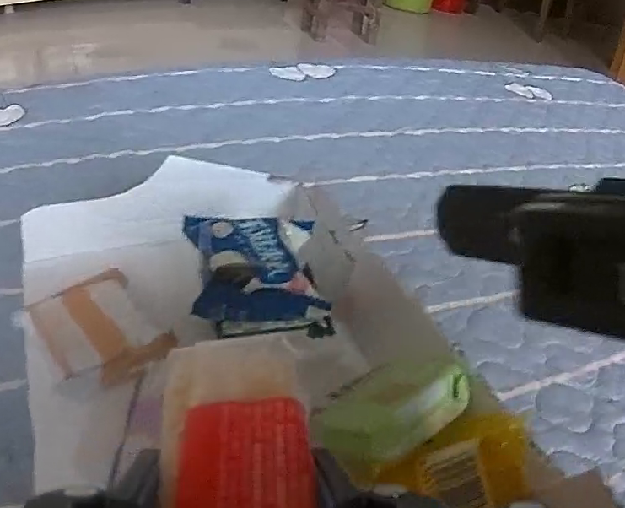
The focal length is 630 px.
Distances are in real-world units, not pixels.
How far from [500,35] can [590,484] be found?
2874mm

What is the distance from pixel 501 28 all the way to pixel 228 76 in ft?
8.658

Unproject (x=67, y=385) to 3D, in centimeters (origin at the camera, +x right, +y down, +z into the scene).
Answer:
(-10.6, 5.6, 25.6)

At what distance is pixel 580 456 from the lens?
0.275 metres

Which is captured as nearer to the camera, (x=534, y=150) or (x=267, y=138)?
(x=267, y=138)

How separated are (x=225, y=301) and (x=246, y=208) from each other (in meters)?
0.098

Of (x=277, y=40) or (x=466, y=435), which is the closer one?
(x=466, y=435)

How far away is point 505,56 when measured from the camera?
7.983 feet

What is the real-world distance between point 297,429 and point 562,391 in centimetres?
23.0

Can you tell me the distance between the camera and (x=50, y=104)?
0.471 metres

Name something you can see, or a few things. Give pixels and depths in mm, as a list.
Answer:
- red label (243,476): 114 mm
- open white cardboard box (81,231): 326 mm
- yellow packet (461,469): 200 mm
- green packet (398,408): 224 mm
- blue cookie packet (254,266): 264 mm

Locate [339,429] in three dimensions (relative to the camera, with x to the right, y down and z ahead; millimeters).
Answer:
(10, 62, 218)

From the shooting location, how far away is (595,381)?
1.046ft

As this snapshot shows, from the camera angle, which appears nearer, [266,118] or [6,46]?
[266,118]

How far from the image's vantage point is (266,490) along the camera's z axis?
0.111 m

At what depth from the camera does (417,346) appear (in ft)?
0.884

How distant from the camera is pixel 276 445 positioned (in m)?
0.120

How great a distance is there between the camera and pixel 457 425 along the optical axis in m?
0.223
